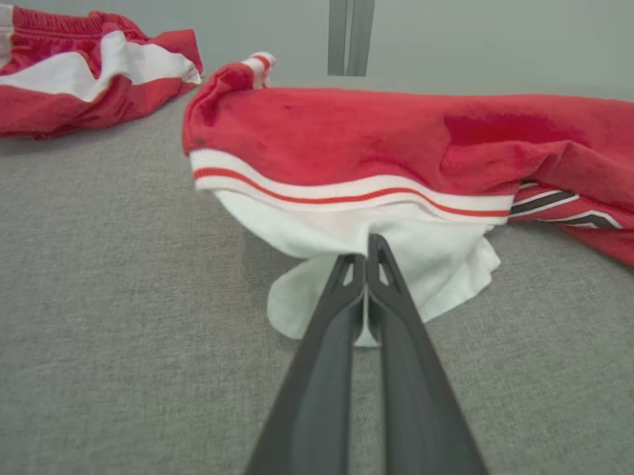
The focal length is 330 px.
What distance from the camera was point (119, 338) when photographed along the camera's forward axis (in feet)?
0.471

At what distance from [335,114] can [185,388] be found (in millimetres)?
129

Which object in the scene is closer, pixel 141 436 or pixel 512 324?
pixel 141 436

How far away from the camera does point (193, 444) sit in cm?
12.0

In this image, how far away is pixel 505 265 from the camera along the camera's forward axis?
0.538 feet

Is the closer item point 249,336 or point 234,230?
point 249,336

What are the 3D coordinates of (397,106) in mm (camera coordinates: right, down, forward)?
(38, -62, 147)

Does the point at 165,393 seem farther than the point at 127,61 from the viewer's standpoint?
No

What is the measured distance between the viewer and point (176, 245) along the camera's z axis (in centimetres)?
17.4

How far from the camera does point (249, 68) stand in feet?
0.463

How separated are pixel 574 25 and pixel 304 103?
83.2cm

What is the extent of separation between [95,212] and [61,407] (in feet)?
0.333

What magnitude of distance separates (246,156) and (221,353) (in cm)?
8.1

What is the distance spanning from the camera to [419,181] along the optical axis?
0.503 feet

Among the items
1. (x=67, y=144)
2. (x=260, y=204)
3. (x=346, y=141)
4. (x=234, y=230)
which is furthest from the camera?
(x=67, y=144)

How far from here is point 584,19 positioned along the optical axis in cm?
59.8

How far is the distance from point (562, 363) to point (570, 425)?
0.085ft

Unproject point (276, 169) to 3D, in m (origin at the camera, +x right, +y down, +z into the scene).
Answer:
(-0.016, -0.028, 0.132)

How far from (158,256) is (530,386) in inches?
7.16

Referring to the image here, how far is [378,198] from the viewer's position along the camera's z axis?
0.455 feet

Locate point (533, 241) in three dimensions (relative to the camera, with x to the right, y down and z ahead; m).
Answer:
(0.127, 0.002, 0.175)

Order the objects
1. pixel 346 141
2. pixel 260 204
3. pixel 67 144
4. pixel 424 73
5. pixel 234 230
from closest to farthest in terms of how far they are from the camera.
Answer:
pixel 260 204, pixel 346 141, pixel 234 230, pixel 67 144, pixel 424 73

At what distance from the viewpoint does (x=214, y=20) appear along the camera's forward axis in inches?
21.71
